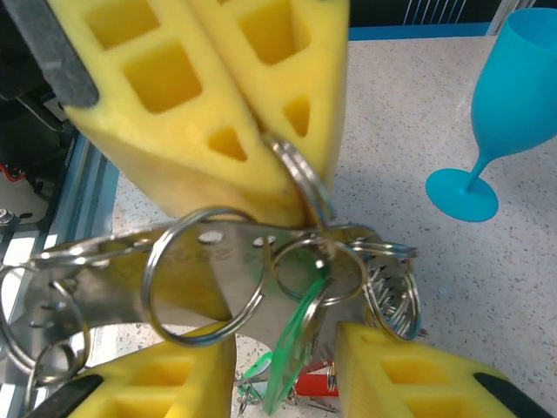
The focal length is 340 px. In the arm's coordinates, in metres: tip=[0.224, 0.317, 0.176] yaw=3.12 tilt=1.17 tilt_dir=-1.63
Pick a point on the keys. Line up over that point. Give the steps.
Keys: pixel (231, 252)
Going straight down, the gripper lands at: (284, 339)
Error right in the picture ≈ -0.013 m
Error up in the picture ≈ 0.003 m
Picture right, in the arm's axes = (cos(yaw), sin(yaw)) = (cos(3.12), sin(3.12)) = (-1.000, 0.022)
Picture up, in the arm's axes = (-sin(yaw), cos(yaw)) = (-0.022, -1.000)
Move = error right × picture right + error up × picture up = -0.013 × (-1.000, 0.022) + 0.003 × (-0.022, -1.000) = (0.013, -0.003) m
Goal = tip + move = (0.224, 0.317) + (0.013, -0.003) = (0.237, 0.314) m
Distance to move = √(0.013² + (-0.003)²) = 0.013 m
Lined up before moving (within 0.02 m)? 0.013 < 0.02, so yes
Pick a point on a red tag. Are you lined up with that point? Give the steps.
Red tag: pixel (312, 383)
Going straight down, the gripper lands at: (284, 339)
Error right in the picture ≈ 0.028 m
Error up in the picture ≈ 0.024 m, ignoring height (the point only appears below the landing spot because of the viewpoint)
Picture right, in the arm's axes = (cos(yaw), sin(yaw)) = (cos(3.12), sin(3.12)) = (-1.000, 0.022)
Picture up, in the arm's axes = (-sin(yaw), cos(yaw)) = (-0.022, -1.000)
Move = error right × picture right + error up × picture up = 0.028 × (-1.000, 0.022) + 0.024 × (-0.022, -1.000) = (-0.029, -0.023) m
Goal = tip + move = (0.224, 0.317) + (-0.029, -0.023) = (0.195, 0.294) m
Distance to move = √((-0.029)² + (-0.023)²) = 0.037 m
Lined up (within 0.02 m)? 0.037 ≥ 0.02, so no
